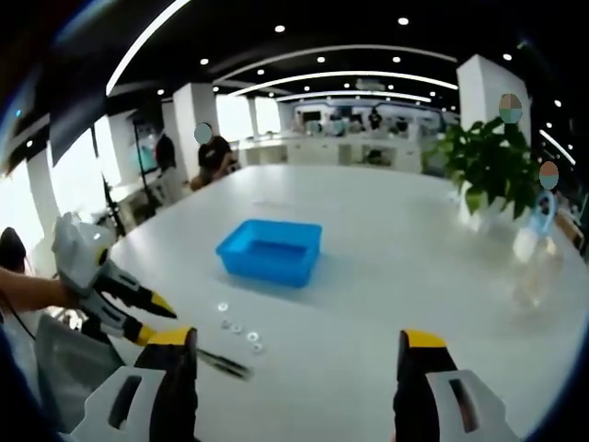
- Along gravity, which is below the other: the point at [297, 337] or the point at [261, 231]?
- the point at [297, 337]
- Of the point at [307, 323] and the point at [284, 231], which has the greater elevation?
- the point at [284, 231]
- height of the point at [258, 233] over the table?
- around 2.5 cm
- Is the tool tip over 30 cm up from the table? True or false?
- false
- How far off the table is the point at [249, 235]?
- around 2.3 cm
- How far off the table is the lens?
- around 23.7 cm
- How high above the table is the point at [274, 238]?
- around 1.8 cm
